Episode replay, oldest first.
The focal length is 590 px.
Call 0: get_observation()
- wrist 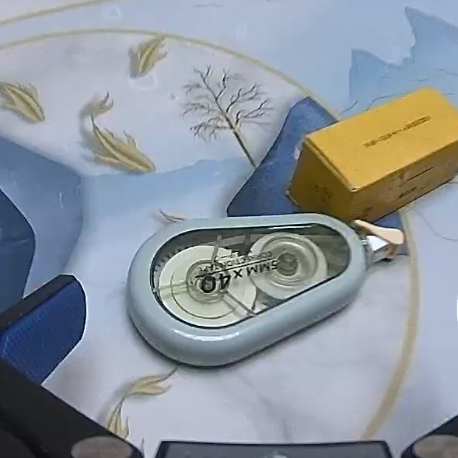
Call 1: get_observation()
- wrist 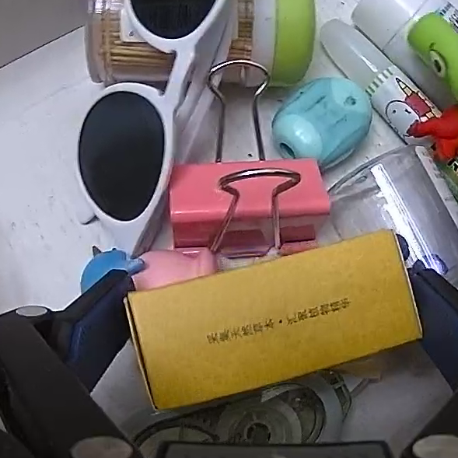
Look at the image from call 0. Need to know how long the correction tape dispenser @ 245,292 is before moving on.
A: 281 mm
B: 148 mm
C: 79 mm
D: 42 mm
C: 79 mm
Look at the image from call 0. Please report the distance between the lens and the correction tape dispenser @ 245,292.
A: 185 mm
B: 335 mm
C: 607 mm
A: 185 mm
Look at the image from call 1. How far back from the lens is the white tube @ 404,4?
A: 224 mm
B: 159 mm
A: 224 mm
